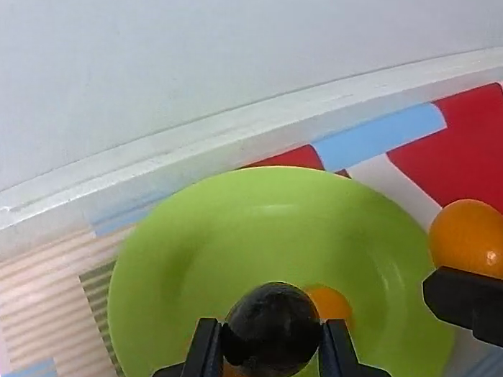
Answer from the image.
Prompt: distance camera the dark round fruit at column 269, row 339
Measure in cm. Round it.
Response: Close to 11 cm.

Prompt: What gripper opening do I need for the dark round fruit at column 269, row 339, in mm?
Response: Around 24 mm across.

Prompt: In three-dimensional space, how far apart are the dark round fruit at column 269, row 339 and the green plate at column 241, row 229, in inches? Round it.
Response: It comes to 8 in.

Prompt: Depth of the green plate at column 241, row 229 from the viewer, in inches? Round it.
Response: About 12 in.

